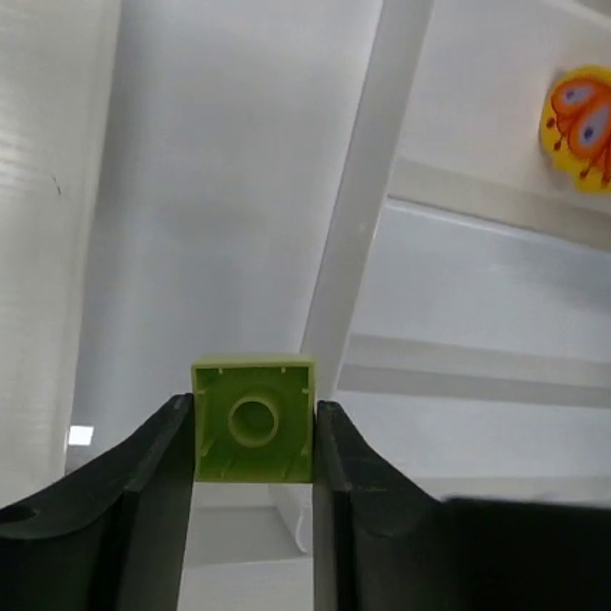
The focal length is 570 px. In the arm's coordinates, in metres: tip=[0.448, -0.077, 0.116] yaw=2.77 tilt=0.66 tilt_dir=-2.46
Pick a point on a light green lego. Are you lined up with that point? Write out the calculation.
Light green lego: pixel (251, 419)
Going straight down, the gripper lands at: (245, 412)
Error right in the image ≈ 0.002 m
Error up in the image ≈ -0.002 m
Image right, in the arm's axes = (cos(yaw), sin(yaw)) = (cos(2.77), sin(2.77)) = (-0.932, 0.363)
Image up, in the arm's axes = (-sin(yaw), cos(yaw)) = (-0.363, -0.932)
Move = error right × image right + error up × image up = 0.002 × (-0.932, 0.363) + (-0.002) × (-0.363, -0.932) = (-0.001, 0.003) m
Goal = tip + move = (0.448, -0.077) + (-0.001, 0.003) = (0.447, -0.074) m
Length of the move = √((-0.001)² + 0.003²) = 0.003 m
Lined up (within 0.02 m)? 0.003 < 0.02, so yes
